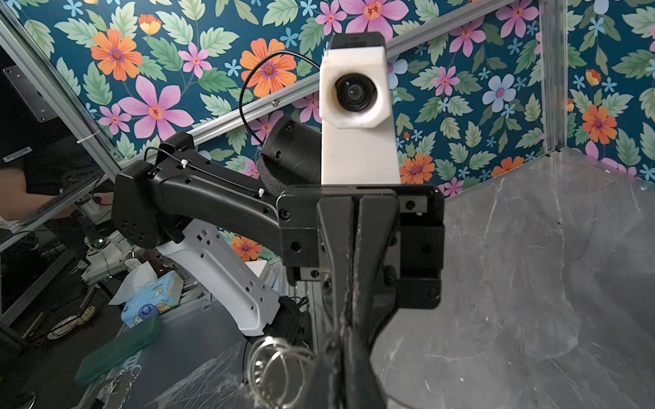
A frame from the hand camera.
1. does the spot at <505, 329> exceed 30 centimeters in distance from the camera
Yes.
2. Could you work out the distance between the spot at <636, 387> and the spot at <365, 3>?
I get 71.4 centimeters.
3. Which is closest to the camera between the spot at <221, 261> and the spot at <567, 245>?
Going with the spot at <221, 261>.
4. The spot at <636, 387> or the spot at <501, 27>, farther from camera?
The spot at <501, 27> is further away.
